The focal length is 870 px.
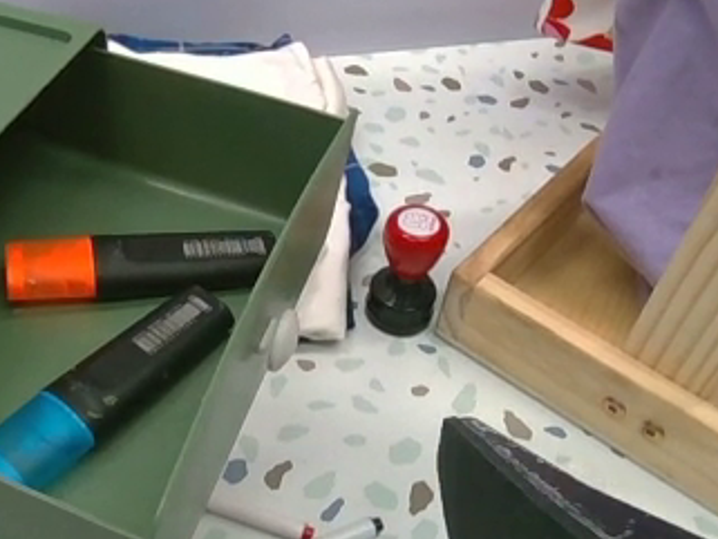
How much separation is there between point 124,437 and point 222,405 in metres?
0.06

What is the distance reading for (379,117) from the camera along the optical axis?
68.5 cm

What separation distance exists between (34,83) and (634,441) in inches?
13.87

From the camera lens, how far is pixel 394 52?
754mm

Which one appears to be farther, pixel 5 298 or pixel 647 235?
pixel 647 235

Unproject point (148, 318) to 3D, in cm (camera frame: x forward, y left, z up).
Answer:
(30.7, 7.6, -1.8)

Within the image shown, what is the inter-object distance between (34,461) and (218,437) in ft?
0.19

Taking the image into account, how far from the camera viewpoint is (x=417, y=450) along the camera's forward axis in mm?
474

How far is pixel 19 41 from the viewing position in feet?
1.05

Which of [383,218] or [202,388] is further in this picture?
[383,218]

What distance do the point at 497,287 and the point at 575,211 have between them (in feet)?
0.44

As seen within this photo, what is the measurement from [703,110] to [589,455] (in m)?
0.19

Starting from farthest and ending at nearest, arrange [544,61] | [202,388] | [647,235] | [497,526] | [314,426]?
[544,61], [647,235], [314,426], [202,388], [497,526]

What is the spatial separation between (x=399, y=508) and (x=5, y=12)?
29.9 centimetres

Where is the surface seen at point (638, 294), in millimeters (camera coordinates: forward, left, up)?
(569, -171, -16)

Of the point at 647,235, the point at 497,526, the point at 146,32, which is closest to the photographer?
the point at 497,526

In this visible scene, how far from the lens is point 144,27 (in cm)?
69.6

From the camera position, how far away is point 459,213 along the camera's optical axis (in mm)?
616

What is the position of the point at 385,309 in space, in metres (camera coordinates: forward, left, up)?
(0.523, -0.014, -0.024)

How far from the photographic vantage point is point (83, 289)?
0.31 meters

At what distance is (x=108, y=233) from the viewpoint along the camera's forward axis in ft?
1.14

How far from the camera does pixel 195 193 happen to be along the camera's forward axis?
37.2 centimetres
